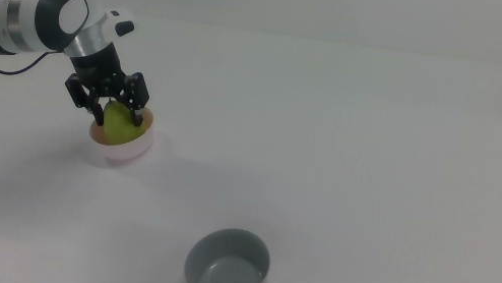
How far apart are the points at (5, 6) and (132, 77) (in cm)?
25.3
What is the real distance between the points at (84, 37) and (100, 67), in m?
0.07
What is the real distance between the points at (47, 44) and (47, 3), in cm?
5.8
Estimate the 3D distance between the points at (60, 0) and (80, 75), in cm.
18.9
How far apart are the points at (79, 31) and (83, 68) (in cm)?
7.6
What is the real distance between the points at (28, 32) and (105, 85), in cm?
22.0
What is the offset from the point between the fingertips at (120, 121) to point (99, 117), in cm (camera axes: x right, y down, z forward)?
-3.8, -0.8, -0.2
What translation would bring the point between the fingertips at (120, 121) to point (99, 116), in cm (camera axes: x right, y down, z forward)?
-3.8, -0.9, -0.2
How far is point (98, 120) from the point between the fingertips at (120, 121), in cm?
4.0
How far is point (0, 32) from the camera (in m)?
0.88
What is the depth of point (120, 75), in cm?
105.9
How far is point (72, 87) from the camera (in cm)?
108.7
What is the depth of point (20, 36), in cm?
87.0
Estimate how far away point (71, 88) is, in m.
1.09
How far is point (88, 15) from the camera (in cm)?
97.0
